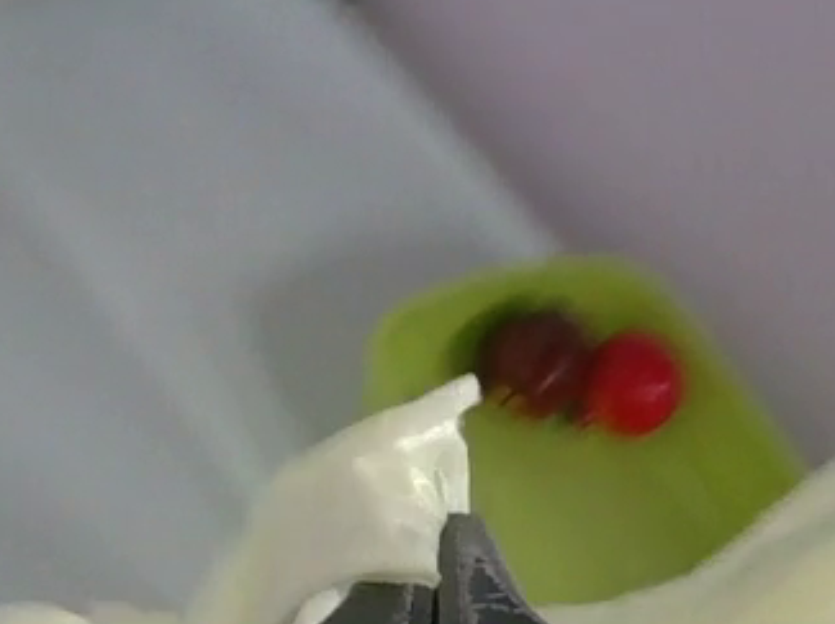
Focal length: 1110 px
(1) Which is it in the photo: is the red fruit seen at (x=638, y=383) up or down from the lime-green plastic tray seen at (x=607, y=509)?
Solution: Up
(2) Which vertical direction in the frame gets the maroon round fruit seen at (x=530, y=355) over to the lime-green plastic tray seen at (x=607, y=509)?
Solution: Down
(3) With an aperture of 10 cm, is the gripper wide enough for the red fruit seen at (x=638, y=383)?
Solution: Yes
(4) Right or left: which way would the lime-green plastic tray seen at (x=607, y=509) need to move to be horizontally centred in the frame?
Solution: Left
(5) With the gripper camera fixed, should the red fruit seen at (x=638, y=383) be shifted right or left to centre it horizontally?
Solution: Left
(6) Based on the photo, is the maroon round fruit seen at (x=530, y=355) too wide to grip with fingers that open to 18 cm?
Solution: No
